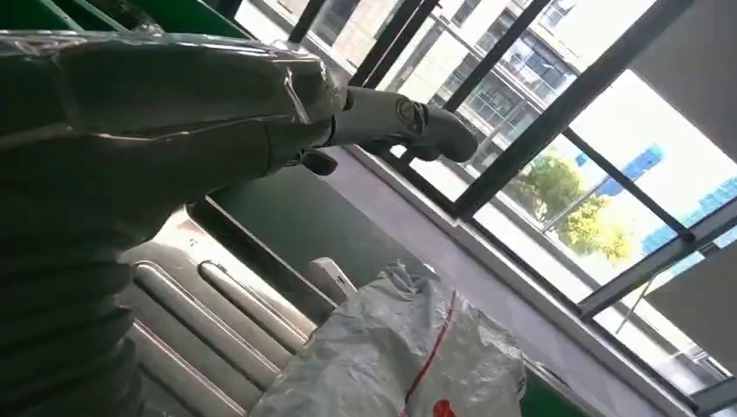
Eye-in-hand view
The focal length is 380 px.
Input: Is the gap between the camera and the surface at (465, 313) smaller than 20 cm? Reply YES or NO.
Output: NO
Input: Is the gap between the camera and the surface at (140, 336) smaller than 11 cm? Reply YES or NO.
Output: NO
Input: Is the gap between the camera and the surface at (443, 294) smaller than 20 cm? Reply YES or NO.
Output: NO
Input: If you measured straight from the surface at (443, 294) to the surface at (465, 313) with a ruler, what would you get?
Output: 2.5 cm
